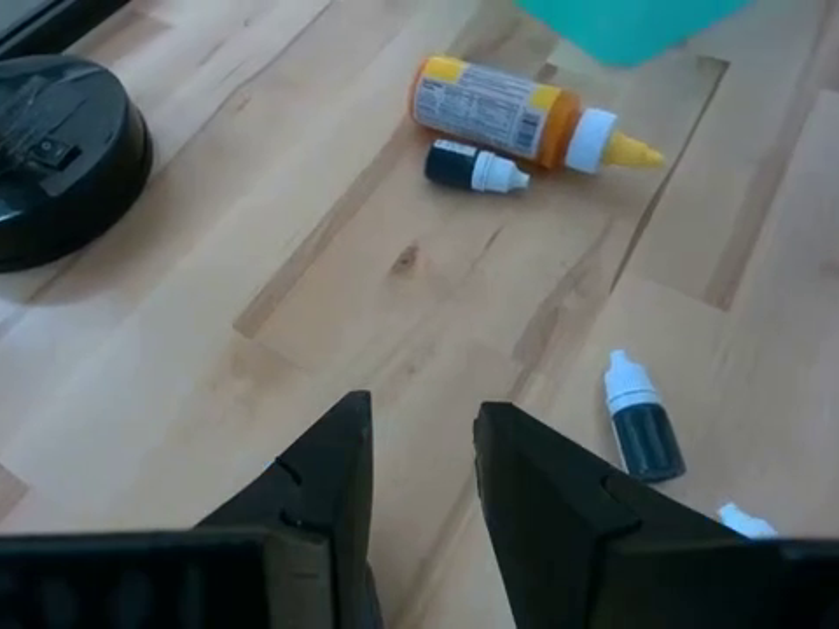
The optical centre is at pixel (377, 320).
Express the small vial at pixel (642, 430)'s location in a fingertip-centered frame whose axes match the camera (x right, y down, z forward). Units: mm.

(81, 19, 84)

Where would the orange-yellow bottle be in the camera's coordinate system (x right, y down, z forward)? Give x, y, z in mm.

(48, -100, 261)

